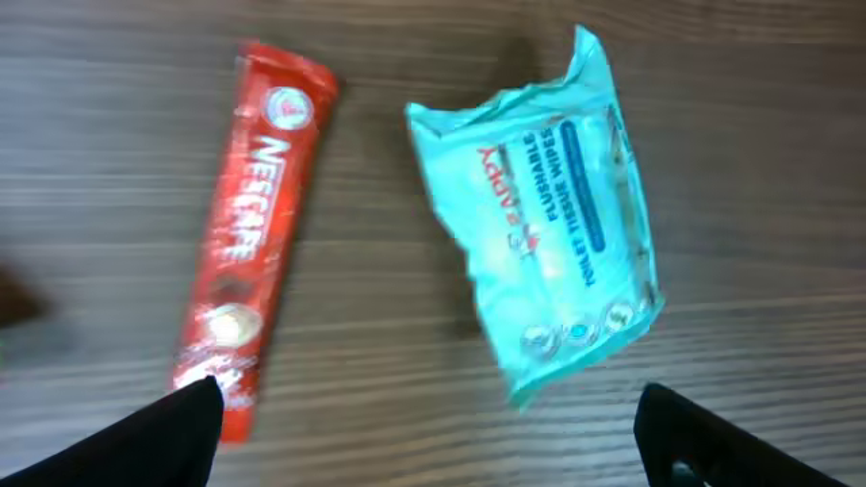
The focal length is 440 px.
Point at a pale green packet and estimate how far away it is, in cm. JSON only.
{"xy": [528, 156], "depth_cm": 14.9}
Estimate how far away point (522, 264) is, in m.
0.161
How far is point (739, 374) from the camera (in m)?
0.223
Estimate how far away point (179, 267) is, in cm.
16.8
